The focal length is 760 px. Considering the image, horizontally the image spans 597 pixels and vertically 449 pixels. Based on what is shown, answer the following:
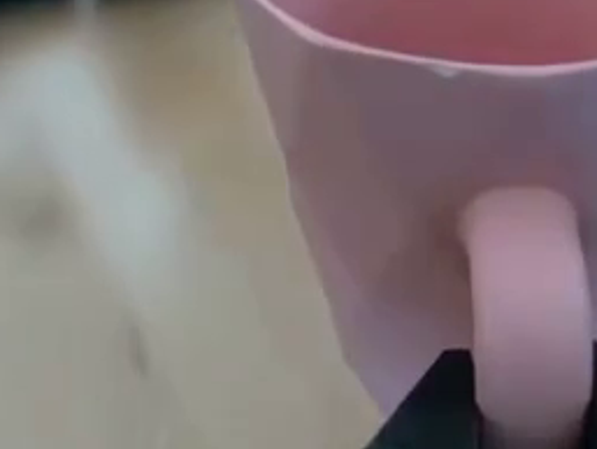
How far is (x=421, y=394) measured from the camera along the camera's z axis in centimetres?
8.6

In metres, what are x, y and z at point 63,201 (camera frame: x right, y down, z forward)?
(-0.102, -0.010, 0.362)

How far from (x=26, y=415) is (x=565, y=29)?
0.22m

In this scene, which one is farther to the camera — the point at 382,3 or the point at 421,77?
the point at 382,3

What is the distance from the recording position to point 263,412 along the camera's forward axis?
0.888ft

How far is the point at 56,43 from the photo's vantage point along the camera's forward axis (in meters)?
0.46

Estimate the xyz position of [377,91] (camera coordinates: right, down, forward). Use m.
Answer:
(0.010, -0.016, 0.094)

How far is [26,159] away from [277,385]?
184mm

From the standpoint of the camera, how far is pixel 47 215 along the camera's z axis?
1.169 feet

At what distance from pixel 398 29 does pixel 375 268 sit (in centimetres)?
5.9

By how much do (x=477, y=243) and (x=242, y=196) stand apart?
26.6cm

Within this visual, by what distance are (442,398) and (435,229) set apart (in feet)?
0.09

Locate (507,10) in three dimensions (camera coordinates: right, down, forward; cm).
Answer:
(4.3, -4.4, 15.2)

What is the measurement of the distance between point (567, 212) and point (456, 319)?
28mm

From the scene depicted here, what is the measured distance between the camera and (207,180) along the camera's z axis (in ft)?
1.20

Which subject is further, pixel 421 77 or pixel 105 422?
pixel 105 422

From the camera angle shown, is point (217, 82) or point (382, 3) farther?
point (217, 82)

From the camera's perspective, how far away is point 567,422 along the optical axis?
8.1 centimetres

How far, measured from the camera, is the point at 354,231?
0.11 m

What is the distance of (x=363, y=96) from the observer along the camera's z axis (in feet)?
0.31

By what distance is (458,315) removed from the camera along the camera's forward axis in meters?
0.11

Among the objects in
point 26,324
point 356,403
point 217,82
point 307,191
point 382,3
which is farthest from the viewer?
point 217,82

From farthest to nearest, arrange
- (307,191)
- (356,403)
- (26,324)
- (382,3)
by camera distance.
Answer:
1. (26,324)
2. (356,403)
3. (382,3)
4. (307,191)
